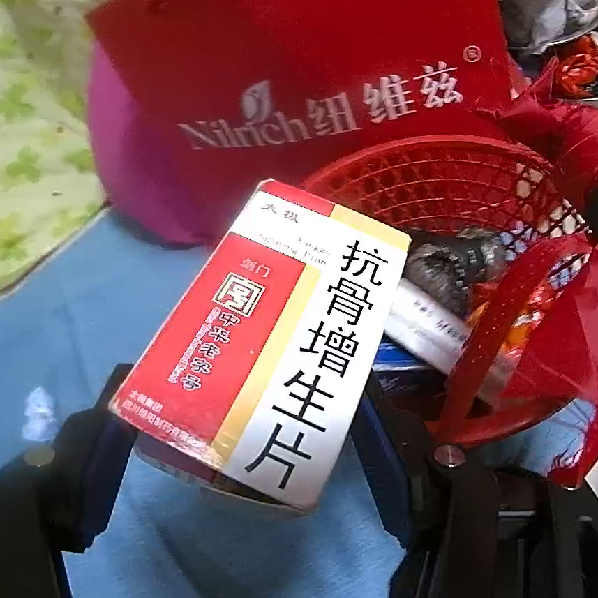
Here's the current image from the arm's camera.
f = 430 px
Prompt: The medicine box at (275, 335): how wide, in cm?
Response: 5 centimeters wide.

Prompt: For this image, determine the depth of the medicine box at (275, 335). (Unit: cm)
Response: Maybe 9 centimeters.

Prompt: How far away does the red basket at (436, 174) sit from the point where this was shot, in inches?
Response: It's 12 inches away.

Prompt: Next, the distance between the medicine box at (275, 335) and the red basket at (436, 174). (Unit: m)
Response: My estimate is 0.28 meters.

